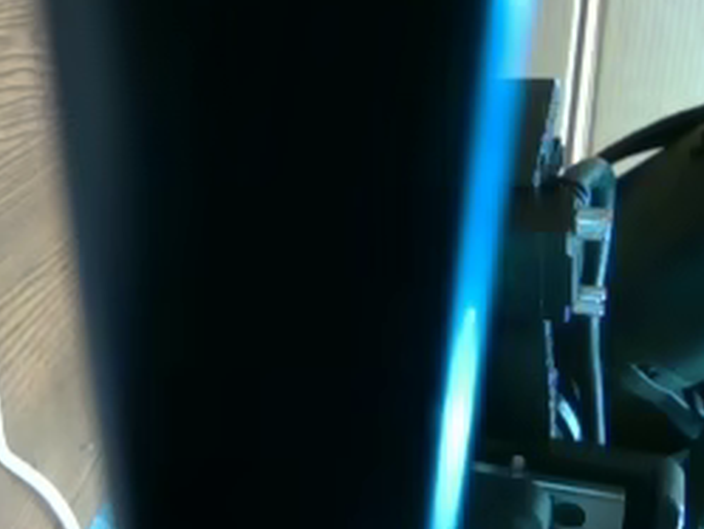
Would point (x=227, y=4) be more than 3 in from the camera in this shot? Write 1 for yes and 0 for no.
0

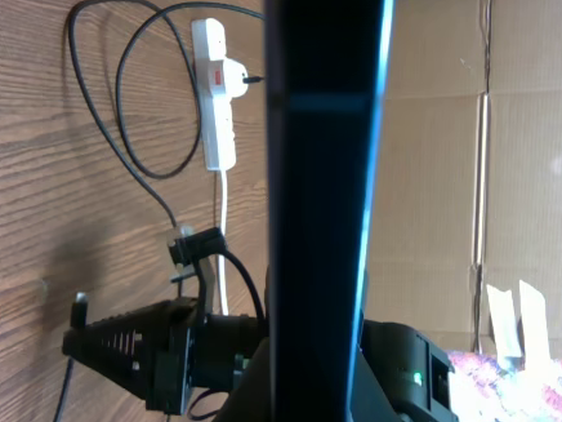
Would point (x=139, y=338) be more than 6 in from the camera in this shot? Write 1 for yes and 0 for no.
1

